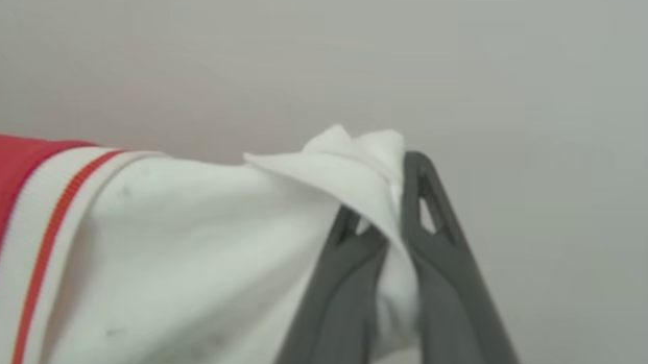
Tell me how far into the scene point 548,90 sits, measured from the camera. (in mm) Answer in a sentence.
Answer: It's 321 mm away.
What is the direct line distance between point 603,208 and point 267,67? (in mm) Answer in a sentence.
Answer: I'd say 262 mm.
How far is point 189,29 from where the picture was taken? (in mm) Tell me briefly.
Answer: Depth: 356 mm.
